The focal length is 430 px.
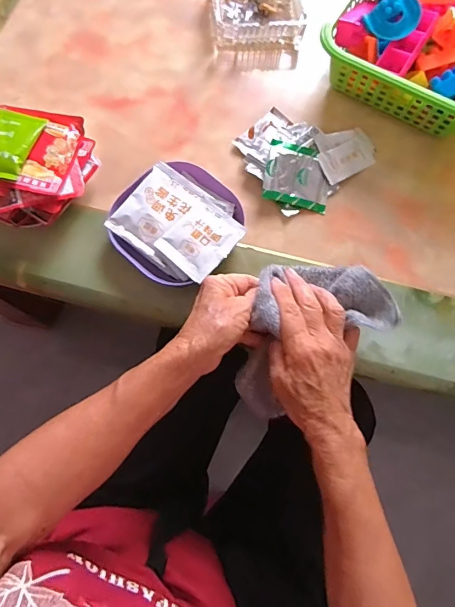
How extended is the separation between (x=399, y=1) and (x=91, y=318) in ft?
2.556

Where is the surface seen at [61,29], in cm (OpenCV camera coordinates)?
(-22.7, -37.5, 54.2)

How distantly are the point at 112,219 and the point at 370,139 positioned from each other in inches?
12.92

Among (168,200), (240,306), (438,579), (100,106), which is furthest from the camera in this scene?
(438,579)

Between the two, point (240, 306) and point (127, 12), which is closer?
point (240, 306)

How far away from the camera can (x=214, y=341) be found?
37.1cm

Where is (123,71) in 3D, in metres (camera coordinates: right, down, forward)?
(-0.136, -0.304, 0.525)

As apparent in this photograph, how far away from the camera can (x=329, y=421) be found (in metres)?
0.380

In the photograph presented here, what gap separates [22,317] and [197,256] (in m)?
0.587

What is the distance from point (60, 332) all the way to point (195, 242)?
611 millimetres

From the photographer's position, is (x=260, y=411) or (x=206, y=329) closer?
(x=206, y=329)

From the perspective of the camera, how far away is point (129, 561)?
40.8 centimetres

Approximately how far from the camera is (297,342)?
0.387 m

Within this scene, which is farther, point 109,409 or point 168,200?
point 168,200

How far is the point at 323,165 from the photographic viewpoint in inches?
19.06

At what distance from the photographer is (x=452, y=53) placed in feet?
1.523

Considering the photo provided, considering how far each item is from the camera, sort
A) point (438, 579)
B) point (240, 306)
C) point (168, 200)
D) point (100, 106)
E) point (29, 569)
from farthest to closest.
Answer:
1. point (438, 579)
2. point (100, 106)
3. point (168, 200)
4. point (240, 306)
5. point (29, 569)

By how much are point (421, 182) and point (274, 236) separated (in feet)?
0.645

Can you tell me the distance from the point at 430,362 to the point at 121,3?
1.977 ft

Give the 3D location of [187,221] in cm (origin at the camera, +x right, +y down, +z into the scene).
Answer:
(-4.2, -8.9, 44.8)

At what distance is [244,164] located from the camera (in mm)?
486

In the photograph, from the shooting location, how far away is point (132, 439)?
36.1cm

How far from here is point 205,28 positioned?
54.2 cm
